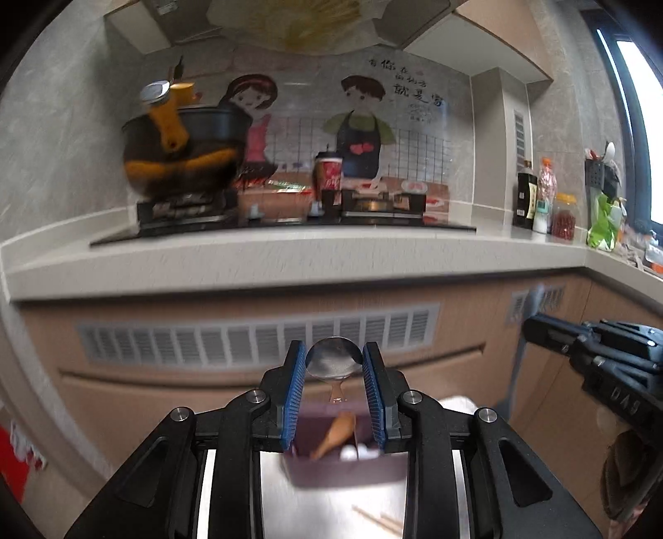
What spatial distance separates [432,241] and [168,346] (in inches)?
15.15

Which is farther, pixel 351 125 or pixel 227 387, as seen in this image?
pixel 351 125

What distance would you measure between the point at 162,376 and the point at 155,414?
10.8 centimetres

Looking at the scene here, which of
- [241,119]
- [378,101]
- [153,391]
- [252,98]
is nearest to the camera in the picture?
[153,391]

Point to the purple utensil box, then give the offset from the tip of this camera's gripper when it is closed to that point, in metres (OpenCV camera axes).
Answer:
(332,473), offset (0.000, 0.209, 0.125)

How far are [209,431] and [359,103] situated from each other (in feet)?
3.17

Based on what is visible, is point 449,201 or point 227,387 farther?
point 449,201

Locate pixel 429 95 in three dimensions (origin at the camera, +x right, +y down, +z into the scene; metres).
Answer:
(0.388, -0.741, 0.771)

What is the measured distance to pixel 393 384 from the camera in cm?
8.6

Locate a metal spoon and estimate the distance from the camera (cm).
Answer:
(334, 363), 13.9 cm

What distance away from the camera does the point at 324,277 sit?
289mm

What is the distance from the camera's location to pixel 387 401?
7.6 centimetres

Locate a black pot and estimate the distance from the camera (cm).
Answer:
[182, 154], 35.0 cm

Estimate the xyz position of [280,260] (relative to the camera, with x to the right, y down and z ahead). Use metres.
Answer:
(-0.056, -0.022, 0.271)

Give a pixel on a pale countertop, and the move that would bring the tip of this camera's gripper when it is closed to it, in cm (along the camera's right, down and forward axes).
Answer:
[290,257], offset (-4.5, -5.9, 14.2)

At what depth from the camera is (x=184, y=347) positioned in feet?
0.99

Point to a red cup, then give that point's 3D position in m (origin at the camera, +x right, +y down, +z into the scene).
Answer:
(330, 174), at (-0.007, -0.324, 0.736)

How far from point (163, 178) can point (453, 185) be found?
3.317 ft

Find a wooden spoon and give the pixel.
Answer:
(336, 433)

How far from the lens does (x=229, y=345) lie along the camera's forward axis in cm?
31.5

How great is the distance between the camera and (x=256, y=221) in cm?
37.1

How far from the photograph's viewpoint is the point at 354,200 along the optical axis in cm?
55.6

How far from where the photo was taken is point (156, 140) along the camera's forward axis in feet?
1.04
